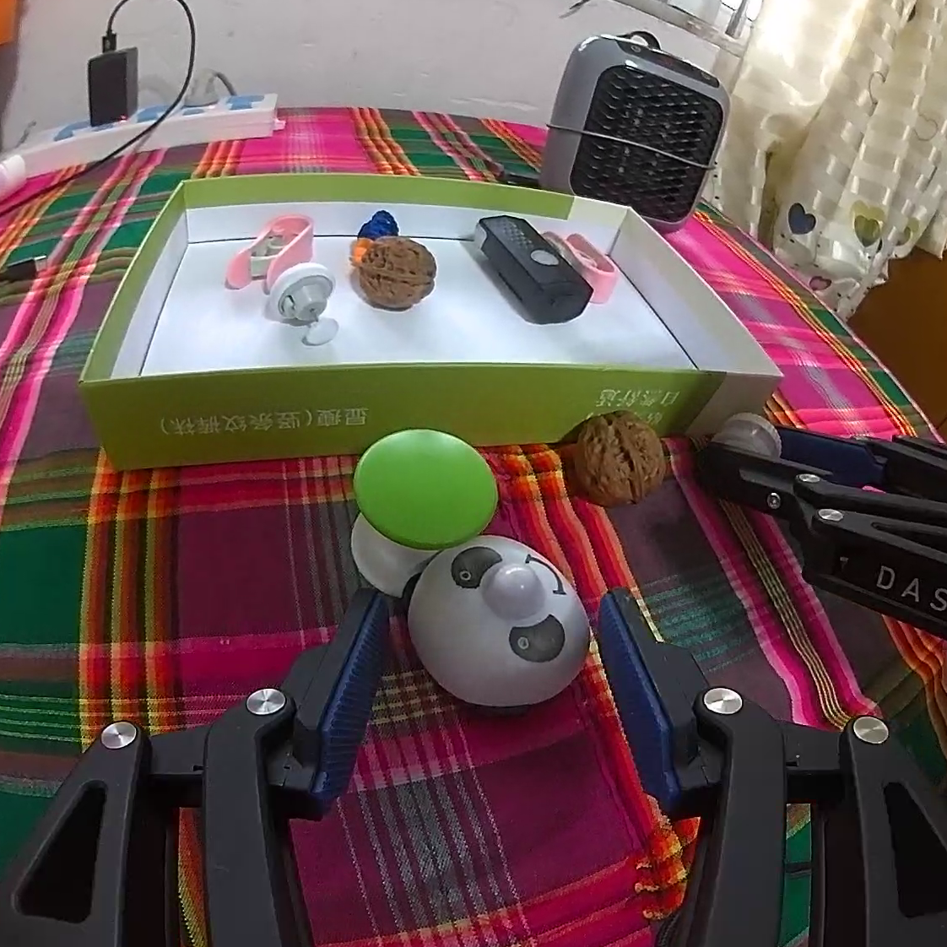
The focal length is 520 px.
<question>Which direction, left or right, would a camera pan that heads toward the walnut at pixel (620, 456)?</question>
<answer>right</answer>
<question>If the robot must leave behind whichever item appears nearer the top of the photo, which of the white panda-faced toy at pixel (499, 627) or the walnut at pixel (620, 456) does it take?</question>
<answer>the white panda-faced toy</answer>
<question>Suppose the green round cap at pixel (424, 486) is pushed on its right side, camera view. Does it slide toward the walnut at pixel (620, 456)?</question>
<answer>no</answer>
